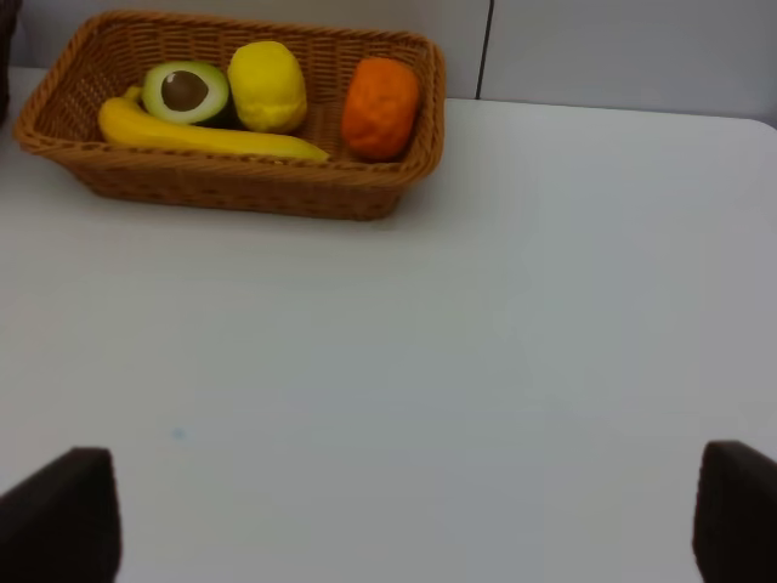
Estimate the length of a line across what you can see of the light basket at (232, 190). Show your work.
True span ≈ 29.5 cm
Edges: (28, 98), (443, 131)
Span in the image = √((443 − 28)² + (131 − 98)²) = 416 px
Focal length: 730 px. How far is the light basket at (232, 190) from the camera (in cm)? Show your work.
Depth = focal length × true span / span in the image = 730 × 29.5 / 416 = 51.8 cm
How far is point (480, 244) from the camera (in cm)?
54.9
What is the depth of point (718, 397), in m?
0.460
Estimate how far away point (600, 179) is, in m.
0.610
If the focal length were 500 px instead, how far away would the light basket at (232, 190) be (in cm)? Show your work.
Depth = focal length × true span / span in the image = 500 × 29.5 / 416 = 35.5 cm
